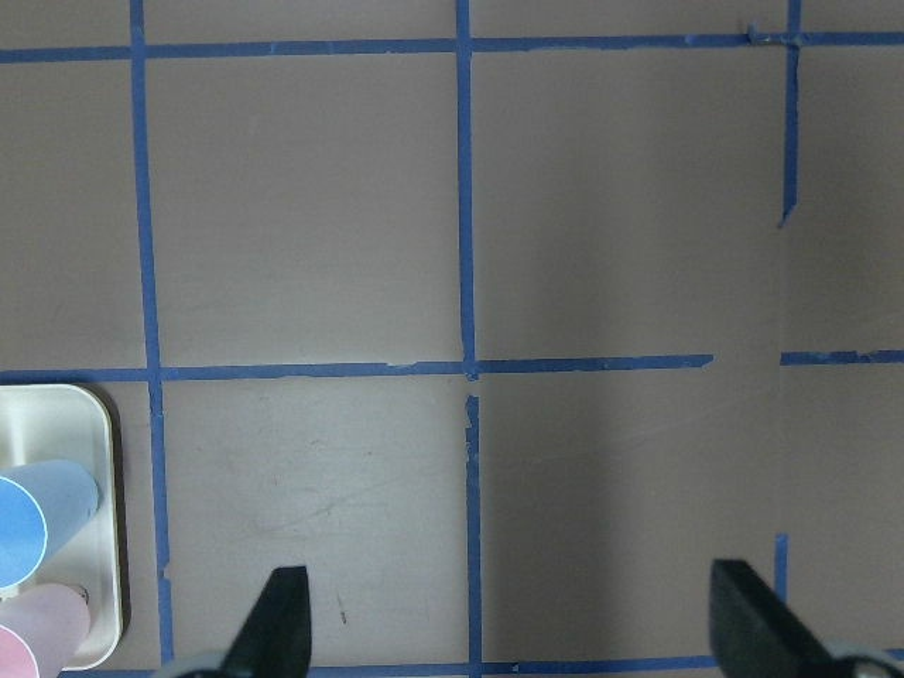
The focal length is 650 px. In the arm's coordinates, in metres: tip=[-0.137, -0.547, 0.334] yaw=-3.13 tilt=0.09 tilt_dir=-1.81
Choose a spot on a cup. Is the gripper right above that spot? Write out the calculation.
Cup: at (48, 497)
Spot straight below the gripper: (466, 405)
Offset right in the picture ≈ -0.280 m
Offset up in the picture ≈ -0.048 m
Picture right, in the arm's axes = (cos(yaw), sin(yaw)) = (cos(-3.13), sin(-3.13)) = (-1.000, -0.012)
Picture up, in the arm's axes = (-sin(yaw), cos(yaw)) = (0.012, -1.000)
Move = offset right × picture right + offset up × picture up = -0.280 × (-1.000, -0.012) + (-0.048) × (0.012, -1.000) = (0.279, 0.051) m
New position = tip + move = (-0.137, -0.547) + (0.279, 0.051) = (0.142, -0.496) m
Length of the move = √(0.279² + 0.051²) = 0.284 m
Lined up (within 0.02 m)? 0.284 ≥ 0.02, so no
